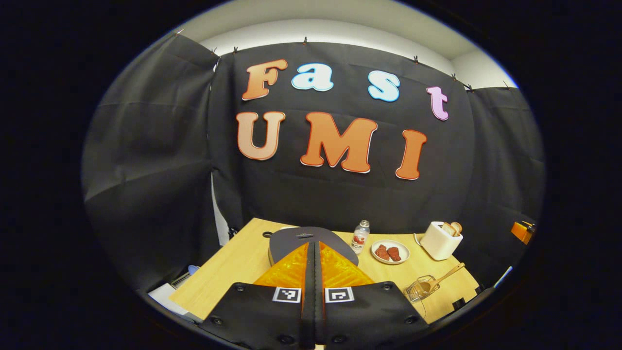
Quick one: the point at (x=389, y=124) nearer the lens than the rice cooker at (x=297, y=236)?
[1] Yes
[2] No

2

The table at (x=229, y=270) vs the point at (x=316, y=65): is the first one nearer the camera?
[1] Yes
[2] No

1

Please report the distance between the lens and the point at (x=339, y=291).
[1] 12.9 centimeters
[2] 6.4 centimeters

2

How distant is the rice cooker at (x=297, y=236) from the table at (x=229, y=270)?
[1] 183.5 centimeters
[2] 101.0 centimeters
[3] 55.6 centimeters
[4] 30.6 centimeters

4

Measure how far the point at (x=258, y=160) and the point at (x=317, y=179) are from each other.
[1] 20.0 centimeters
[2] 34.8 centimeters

2

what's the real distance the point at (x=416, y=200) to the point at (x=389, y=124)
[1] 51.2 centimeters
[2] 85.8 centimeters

1

